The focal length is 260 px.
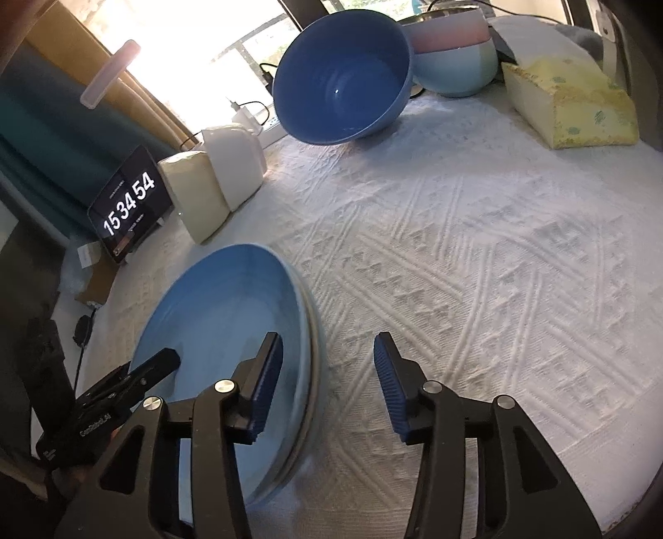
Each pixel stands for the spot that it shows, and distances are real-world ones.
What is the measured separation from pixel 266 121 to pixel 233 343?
0.408 metres

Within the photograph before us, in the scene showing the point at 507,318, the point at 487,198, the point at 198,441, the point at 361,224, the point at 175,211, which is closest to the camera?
the point at 198,441

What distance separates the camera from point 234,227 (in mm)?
276

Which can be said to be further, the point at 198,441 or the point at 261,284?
the point at 261,284

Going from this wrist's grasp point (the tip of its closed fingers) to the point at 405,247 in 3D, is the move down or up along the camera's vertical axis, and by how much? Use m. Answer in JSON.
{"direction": "up", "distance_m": 0.051}

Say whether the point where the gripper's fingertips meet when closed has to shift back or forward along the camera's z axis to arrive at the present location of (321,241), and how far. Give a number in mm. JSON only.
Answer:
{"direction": "forward", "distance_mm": 61}

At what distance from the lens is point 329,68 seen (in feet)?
0.776

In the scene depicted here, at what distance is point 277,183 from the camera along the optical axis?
28.2 centimetres

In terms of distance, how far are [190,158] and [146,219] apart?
329 mm

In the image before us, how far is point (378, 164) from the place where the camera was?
8.24 inches

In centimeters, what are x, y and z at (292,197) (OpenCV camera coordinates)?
(-3.5, -7.4, 24.7)

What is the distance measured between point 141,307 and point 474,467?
0.416 metres

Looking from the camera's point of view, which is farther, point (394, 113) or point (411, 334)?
point (394, 113)

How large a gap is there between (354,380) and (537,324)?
97mm

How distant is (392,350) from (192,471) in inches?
3.30

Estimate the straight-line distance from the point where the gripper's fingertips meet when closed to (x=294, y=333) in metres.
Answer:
0.021

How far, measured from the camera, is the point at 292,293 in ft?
0.481

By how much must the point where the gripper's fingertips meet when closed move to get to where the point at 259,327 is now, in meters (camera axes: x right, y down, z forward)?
(-0.045, 0.000, 0.027)

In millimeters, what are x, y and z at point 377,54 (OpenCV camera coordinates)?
(56, -246, 209)

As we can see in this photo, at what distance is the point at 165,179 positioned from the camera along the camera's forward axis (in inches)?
8.44

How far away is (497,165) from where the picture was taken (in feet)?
0.472

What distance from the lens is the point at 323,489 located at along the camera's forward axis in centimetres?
9.5

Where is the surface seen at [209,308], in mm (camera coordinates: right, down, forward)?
(-95, 30, 188)

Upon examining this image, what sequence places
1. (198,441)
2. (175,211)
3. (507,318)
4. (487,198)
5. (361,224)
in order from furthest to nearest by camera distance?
1. (175,211)
2. (361,224)
3. (487,198)
4. (507,318)
5. (198,441)

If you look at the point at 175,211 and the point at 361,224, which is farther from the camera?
the point at 175,211

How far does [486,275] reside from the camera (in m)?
0.115

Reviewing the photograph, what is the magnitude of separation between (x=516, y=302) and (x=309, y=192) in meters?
0.198
